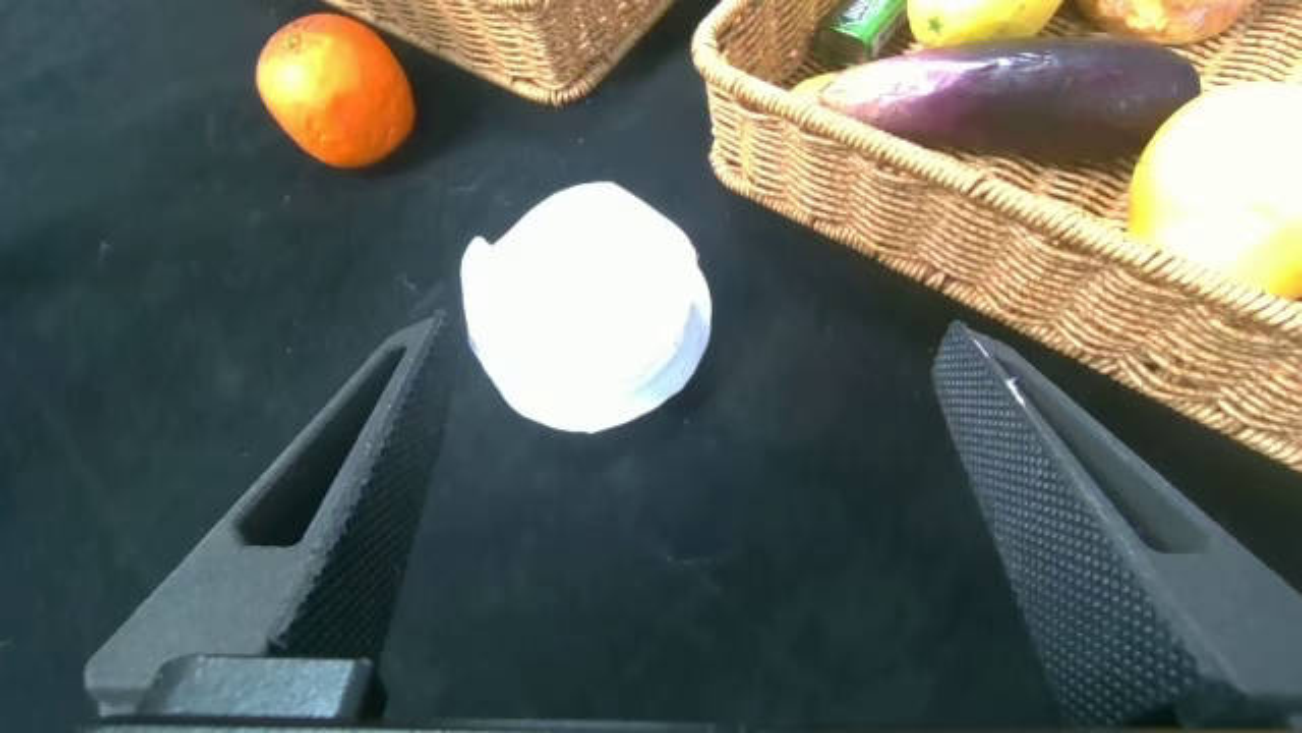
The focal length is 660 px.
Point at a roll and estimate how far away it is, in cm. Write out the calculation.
Position in the image: (586, 306)
Endpoints: (484, 368), (694, 251)
Apparent size = sqrt((694 - 484)^2 + (368 - 251)^2) = 240 px
True size ≈ 9.9 cm
Distance from the camera = focal length * true size / apparent size = 660 * 9.9 / 240 = 27.2 cm
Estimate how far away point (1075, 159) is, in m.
0.268
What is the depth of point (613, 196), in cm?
28.6
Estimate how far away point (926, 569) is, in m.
0.232
